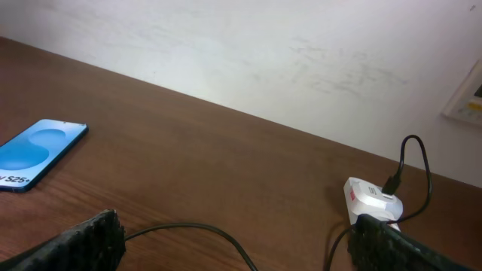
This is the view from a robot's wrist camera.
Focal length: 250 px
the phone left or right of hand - left
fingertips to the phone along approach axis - 21.7 centimeters
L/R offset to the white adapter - right by 18.6 centimeters
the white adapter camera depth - 33.4 centimeters
